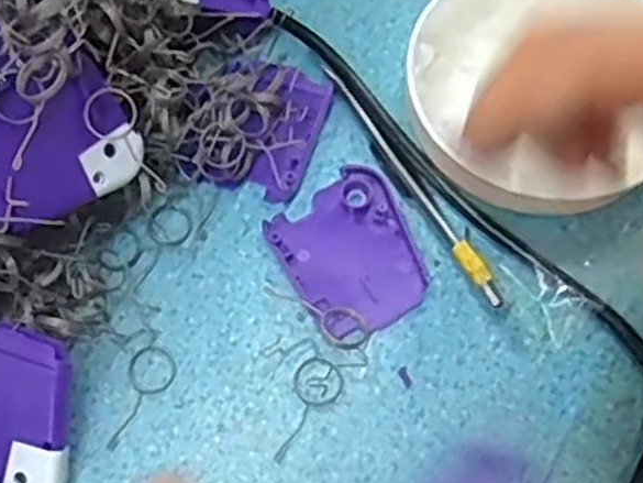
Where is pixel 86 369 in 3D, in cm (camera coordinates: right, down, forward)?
(-9.1, 5.0, 31.4)

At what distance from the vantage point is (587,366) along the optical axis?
1.039 ft

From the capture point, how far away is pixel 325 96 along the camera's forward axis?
352mm

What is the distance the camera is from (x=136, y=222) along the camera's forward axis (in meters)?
0.332

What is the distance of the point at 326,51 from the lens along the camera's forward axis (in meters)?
0.352

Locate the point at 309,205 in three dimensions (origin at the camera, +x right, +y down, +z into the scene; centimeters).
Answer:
(-0.5, -1.5, 33.9)

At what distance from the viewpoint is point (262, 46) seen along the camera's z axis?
0.364 metres

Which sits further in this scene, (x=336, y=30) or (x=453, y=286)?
(x=336, y=30)

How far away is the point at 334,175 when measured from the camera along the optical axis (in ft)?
1.122

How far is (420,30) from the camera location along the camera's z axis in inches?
13.37

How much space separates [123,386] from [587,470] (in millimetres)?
172

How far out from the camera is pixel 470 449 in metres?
0.307

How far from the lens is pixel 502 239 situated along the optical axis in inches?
12.91

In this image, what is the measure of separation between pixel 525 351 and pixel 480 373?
19 mm

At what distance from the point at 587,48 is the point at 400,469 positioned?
6.33 inches

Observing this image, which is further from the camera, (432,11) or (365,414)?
(432,11)

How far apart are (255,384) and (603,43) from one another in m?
0.170

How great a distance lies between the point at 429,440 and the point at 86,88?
17.7 centimetres

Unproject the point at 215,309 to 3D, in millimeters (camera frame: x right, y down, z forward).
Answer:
(-42, 27, 323)

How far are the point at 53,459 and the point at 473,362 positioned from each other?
158 millimetres
